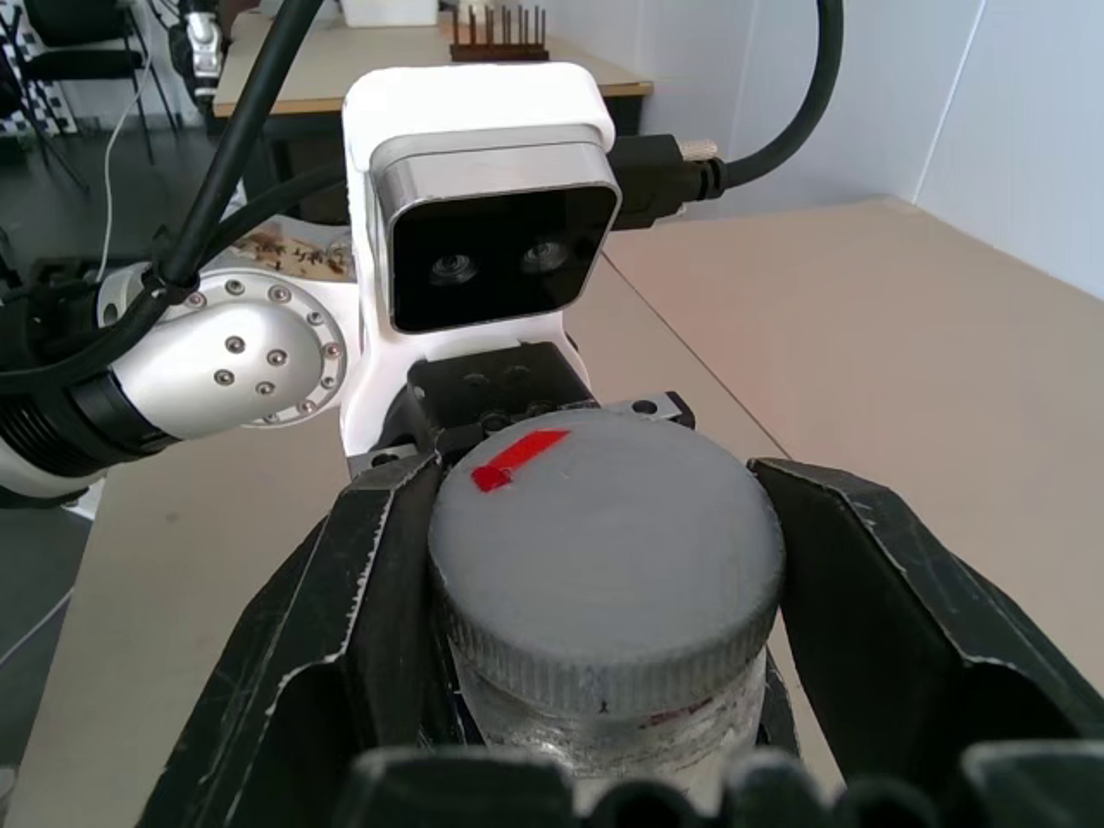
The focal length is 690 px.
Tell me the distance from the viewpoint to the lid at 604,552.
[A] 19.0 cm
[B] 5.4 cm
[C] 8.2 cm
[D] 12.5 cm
[C] 8.2 cm

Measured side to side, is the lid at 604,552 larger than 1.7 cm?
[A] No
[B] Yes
[B] Yes

